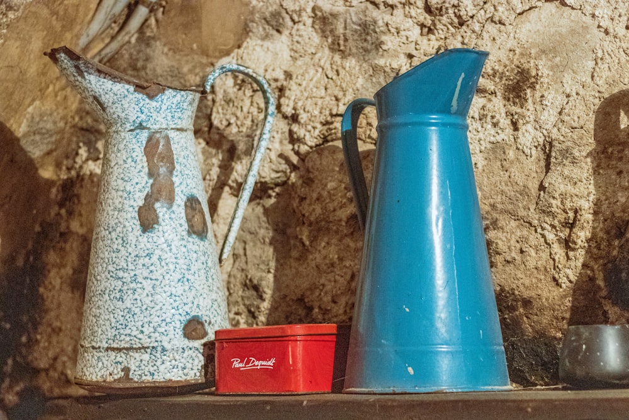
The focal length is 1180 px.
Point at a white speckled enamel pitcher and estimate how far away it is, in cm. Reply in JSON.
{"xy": [152, 236], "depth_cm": 133.3}
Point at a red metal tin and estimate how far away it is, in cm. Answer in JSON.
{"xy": [275, 359], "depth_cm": 125.2}
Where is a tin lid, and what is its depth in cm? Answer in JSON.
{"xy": [277, 331], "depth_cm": 125.1}
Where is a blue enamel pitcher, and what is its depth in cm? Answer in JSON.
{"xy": [422, 240], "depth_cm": 122.6}
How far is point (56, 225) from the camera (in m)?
1.570
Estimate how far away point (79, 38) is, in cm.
159.7
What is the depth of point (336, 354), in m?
1.286
